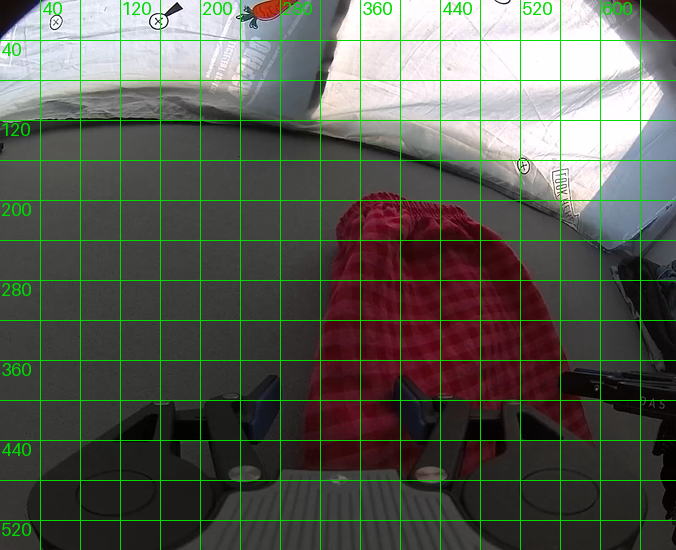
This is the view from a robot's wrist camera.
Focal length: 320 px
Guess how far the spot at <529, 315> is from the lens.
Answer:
22.0 centimeters
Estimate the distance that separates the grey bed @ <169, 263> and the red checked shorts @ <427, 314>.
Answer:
18.7 centimeters
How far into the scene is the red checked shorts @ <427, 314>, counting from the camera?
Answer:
19.5 centimeters
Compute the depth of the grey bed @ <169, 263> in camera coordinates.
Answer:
21.1 centimeters
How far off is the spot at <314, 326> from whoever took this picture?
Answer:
21.5 centimeters
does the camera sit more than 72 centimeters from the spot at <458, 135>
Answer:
no
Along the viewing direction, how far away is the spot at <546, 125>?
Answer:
34.5 centimeters
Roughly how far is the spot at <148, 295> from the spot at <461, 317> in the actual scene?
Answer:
21.4 centimeters
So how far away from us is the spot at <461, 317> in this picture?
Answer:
19.6 centimeters
